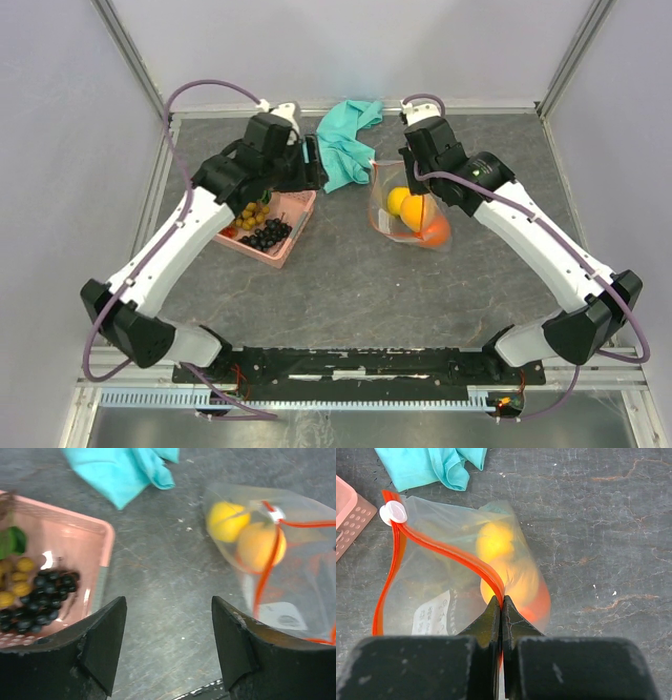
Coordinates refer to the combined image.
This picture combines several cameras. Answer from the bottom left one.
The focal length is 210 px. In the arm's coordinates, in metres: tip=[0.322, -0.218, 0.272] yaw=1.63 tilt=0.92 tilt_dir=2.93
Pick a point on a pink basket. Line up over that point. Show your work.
Pink basket: at (100, 537)
Going straight down, the gripper lands at: (124, 583)
Gap right in the image ≈ -0.044 m
Gap up in the image ≈ 0.085 m
Image right, in the arm's axes = (cos(yaw), sin(yaw)) = (cos(1.63), sin(1.63)) = (-0.059, 0.998)
Image up, in the arm's axes = (-sin(yaw), cos(yaw)) = (-0.998, -0.059)
Move = gap right * image right + gap up * image up = -0.044 * (-0.059, 0.998) + 0.085 * (-0.998, -0.059) = (-0.082, -0.049) m
New position = tip + move = (0.322, -0.218) + (-0.082, -0.049) = (0.240, -0.267) m
Distance to move = sqrt((-0.082)^2 + (-0.049)^2) = 0.096 m
Lined up already (within 0.02 m)? 0.096 >= 0.02, so no
